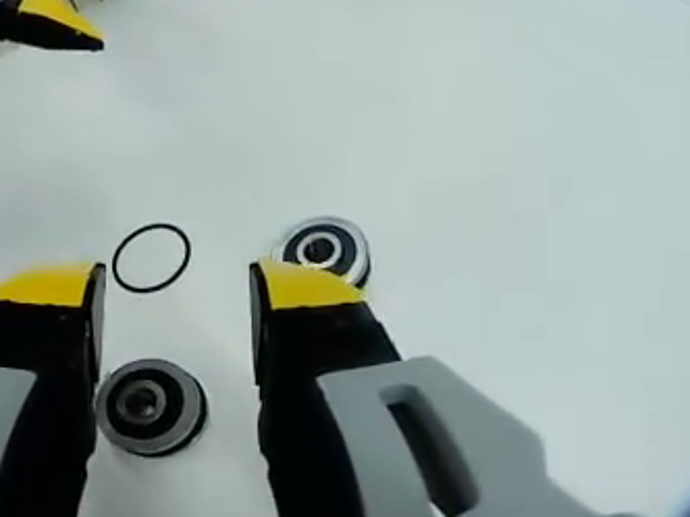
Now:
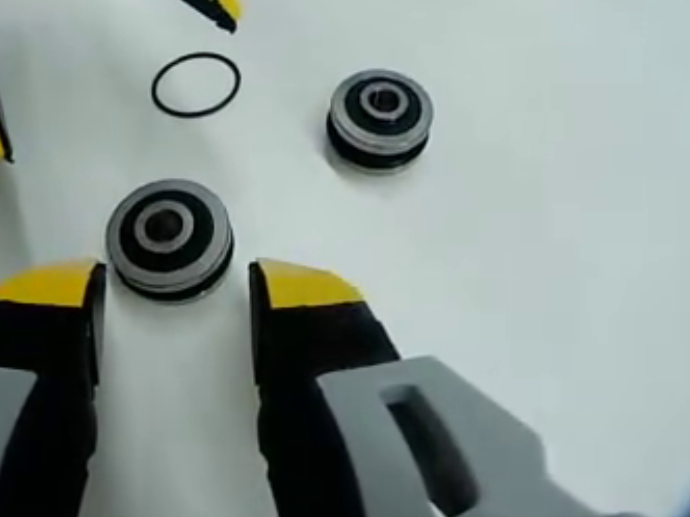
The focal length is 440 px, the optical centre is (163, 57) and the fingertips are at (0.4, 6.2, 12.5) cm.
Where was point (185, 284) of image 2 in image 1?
[165, 446]
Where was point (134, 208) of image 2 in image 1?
[114, 389]
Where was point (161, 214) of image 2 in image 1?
[137, 393]
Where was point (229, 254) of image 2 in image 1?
[203, 415]
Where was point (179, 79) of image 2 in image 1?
[136, 255]
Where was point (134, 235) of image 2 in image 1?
[117, 412]
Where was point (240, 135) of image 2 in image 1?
[197, 300]
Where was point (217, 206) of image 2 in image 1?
[185, 379]
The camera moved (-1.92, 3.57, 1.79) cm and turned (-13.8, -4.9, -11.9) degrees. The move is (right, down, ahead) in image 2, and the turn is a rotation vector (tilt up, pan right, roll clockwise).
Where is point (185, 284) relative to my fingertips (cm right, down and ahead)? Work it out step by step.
Same point in image 1: (165, 446)
Lens distortion: too large to triangulate
Depth by eye ≈ 12.1 cm
Right of the camera ≈ 0.7 cm
Down from the camera ≈ 6.9 cm
From the fingertips = (right, down, depth) - fingertips = (0.7, 6.9, 12.1) - (0.4, 6.2, 12.5) = (0.3, 0.7, -0.4) cm
Between the fingers? yes
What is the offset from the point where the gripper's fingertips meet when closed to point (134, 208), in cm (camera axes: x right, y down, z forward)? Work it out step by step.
Same point in image 1: (114, 389)
Lens distortion: too large to triangulate
Depth by eye ≈ 14.2 cm
Right of the camera ≈ -1.0 cm
Down from the camera ≈ 5.1 cm
From the fingertips = (right, down, depth) - fingertips = (-1.0, 5.1, 14.2) - (0.4, 6.2, 12.5) = (-1.4, -1.1, 1.7) cm
Between the fingers? no
